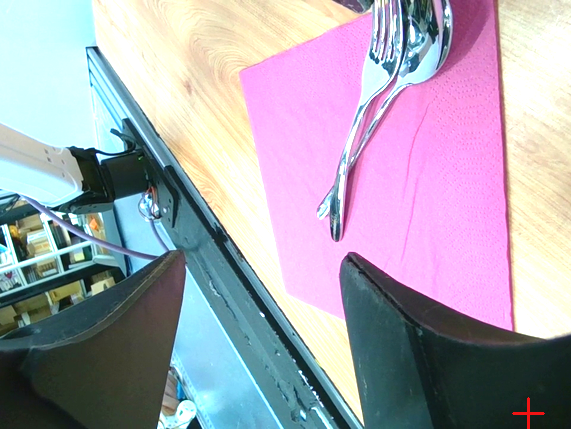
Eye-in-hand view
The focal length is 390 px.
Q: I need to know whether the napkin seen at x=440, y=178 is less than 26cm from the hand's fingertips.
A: Yes.
